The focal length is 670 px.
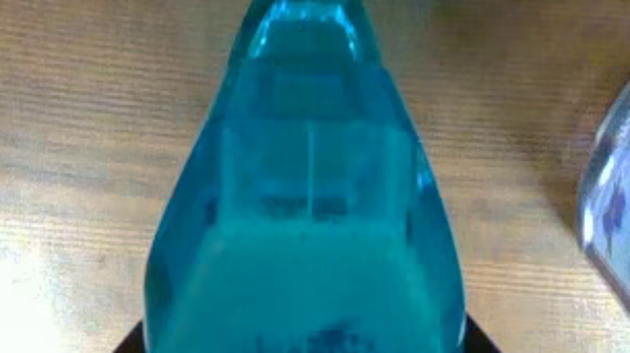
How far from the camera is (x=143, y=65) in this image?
19.5cm

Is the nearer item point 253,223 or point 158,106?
point 253,223

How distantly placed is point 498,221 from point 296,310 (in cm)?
15.5

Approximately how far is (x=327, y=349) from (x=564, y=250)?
0.17 m

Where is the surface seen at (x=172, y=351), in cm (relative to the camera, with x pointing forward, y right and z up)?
(7.0, -1.5, -1.8)

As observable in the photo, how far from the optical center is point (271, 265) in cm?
6.7

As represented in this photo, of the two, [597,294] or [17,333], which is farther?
[17,333]

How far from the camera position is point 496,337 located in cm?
22.9

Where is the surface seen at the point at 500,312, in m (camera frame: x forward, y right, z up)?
(0.225, 0.061, -0.044)

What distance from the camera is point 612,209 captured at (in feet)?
0.56

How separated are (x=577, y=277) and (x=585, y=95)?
61mm

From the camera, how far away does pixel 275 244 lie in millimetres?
67

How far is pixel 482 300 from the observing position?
223mm

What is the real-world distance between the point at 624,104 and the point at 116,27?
0.15 meters

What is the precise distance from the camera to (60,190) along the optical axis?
21.5cm

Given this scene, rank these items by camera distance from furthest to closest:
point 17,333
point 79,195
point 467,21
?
point 17,333, point 79,195, point 467,21

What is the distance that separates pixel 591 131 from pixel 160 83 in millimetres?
128

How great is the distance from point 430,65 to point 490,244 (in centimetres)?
6.2

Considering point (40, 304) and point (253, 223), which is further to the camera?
point (40, 304)

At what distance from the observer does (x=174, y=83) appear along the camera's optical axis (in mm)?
197

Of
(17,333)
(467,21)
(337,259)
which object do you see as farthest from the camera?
(17,333)

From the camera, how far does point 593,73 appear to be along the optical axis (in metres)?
0.19

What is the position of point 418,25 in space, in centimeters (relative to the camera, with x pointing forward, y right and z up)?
(18.5, 2.9, 4.2)
